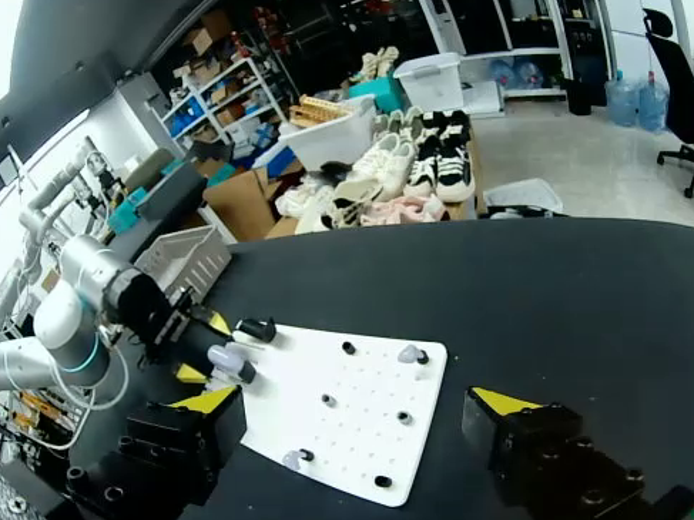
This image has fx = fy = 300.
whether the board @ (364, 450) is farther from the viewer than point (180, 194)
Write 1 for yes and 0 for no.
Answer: 0
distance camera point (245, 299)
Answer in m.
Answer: approximately 0.471 m
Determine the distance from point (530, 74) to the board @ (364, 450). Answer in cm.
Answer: approximately 314.7 cm
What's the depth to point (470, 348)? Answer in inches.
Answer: approximately 10.3 in
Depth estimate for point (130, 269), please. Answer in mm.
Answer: approximately 300 mm
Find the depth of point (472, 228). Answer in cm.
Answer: approximately 37.2 cm
